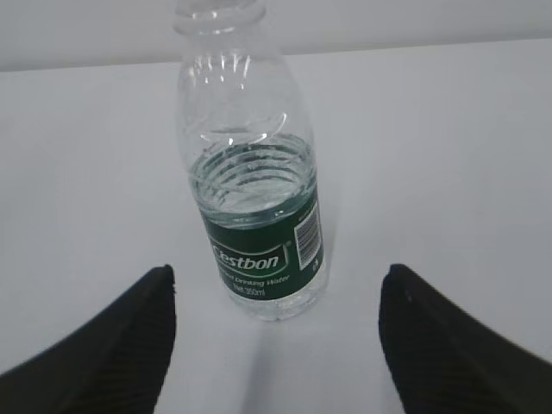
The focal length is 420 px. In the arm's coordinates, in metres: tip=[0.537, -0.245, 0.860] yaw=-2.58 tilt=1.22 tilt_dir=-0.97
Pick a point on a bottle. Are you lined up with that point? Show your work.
Bottle: pixel (246, 141)
Where the gripper would land if lowered vertically: (299, 409)
Gap right in the picture ≈ -0.012 m
Gap up in the picture ≈ 0.078 m
Picture right, in the arm's axes = (cos(yaw), sin(yaw)) = (cos(-2.58), sin(-2.58)) = (-0.846, -0.533)
Picture up, in the arm's axes = (-sin(yaw), cos(yaw)) = (0.533, -0.846)
Move = gap right × picture right + gap up × picture up = -0.012 × (-0.846, -0.533) + 0.078 × (0.533, -0.846) = (0.052, -0.060) m
New position = tip + move = (0.537, -0.245) + (0.052, -0.060) = (0.589, -0.305) m
Distance to move = √(0.052² + (-0.060)²) = 0.079 m
Lined up (within 0.02 m)? 0.079 ≥ 0.02, so no
